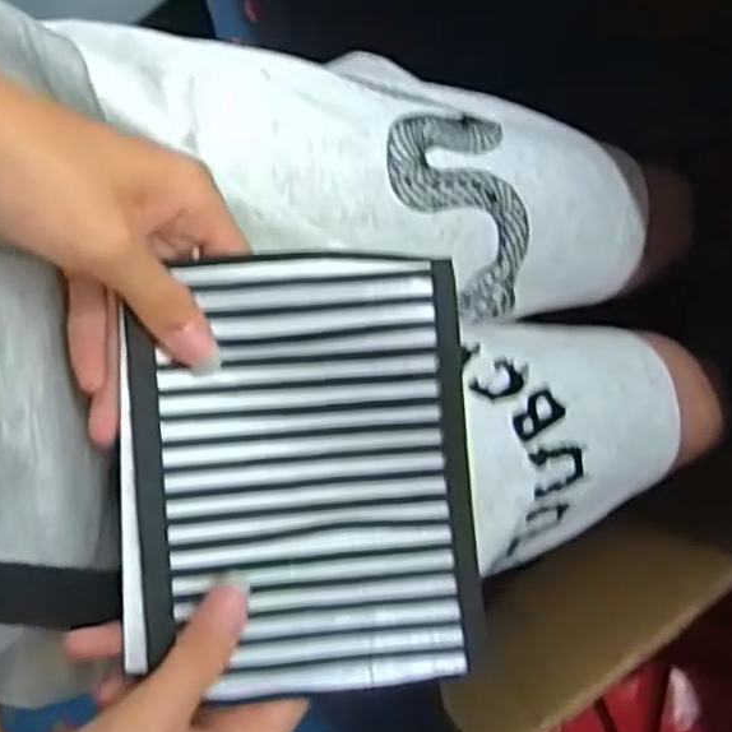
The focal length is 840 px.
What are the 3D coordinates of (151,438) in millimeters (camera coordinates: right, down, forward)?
(-80, 27, 313)

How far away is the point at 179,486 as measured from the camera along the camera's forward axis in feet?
1.029

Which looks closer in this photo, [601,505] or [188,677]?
[188,677]

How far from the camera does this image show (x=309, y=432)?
0.323m

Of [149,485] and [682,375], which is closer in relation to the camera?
[149,485]

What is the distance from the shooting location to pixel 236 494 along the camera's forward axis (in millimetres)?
318

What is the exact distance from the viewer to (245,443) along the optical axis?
32.0cm

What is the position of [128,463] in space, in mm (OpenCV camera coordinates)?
(-89, 37, 315)

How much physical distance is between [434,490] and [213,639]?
0.321ft

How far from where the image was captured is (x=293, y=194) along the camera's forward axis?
1.305ft

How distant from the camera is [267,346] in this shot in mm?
320

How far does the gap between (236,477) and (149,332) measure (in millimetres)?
63

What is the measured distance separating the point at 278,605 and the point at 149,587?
4.8cm

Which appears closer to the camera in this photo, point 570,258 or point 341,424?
point 341,424

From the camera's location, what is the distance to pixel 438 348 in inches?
12.43

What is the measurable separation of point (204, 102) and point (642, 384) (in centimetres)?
26.3

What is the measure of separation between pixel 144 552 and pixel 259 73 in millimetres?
228

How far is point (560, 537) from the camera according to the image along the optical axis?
1.546 feet

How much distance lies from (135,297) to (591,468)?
0.255 meters

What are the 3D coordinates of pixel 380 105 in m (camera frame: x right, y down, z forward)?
(0.007, -0.130, 0.417)

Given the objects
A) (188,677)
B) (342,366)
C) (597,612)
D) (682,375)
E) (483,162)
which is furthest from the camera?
(597,612)

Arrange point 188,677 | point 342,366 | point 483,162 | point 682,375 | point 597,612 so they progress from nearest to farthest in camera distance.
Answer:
point 188,677
point 342,366
point 483,162
point 682,375
point 597,612

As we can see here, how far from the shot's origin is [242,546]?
31.7 cm
